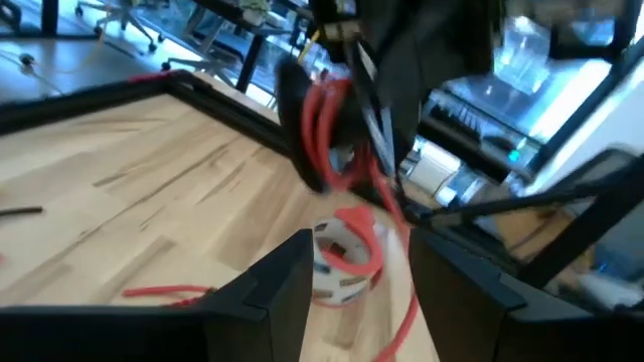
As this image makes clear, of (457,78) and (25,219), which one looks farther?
(25,219)

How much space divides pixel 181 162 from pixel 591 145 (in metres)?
3.328

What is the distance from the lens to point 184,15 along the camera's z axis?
9.162 ft

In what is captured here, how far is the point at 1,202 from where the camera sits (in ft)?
0.861

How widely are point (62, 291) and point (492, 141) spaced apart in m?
1.007

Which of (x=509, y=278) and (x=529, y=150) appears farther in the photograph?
(x=529, y=150)

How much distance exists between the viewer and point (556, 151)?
115.27 inches

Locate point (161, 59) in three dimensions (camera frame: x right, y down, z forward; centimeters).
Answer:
(-139.7, -106.3, 276.0)

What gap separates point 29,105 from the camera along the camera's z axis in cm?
34.2

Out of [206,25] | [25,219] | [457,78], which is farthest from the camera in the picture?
[206,25]

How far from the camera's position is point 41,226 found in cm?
26.1

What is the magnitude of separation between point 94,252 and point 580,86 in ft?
11.944

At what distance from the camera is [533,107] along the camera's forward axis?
9.829 feet

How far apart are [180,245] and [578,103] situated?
3.572 metres

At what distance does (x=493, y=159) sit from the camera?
2.738 feet

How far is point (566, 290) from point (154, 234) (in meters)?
0.704

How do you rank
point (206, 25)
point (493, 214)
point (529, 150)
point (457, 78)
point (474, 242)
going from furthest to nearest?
point (529, 150) > point (206, 25) > point (474, 242) > point (493, 214) > point (457, 78)

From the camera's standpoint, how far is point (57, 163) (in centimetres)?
32.2

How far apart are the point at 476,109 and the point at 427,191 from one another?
9.401ft

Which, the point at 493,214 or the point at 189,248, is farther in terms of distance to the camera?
the point at 493,214

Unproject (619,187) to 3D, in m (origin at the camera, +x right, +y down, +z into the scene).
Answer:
(0.442, 0.005, 0.485)

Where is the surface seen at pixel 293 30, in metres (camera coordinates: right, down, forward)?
(-0.209, -1.008, 2.129)

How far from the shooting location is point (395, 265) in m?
0.452
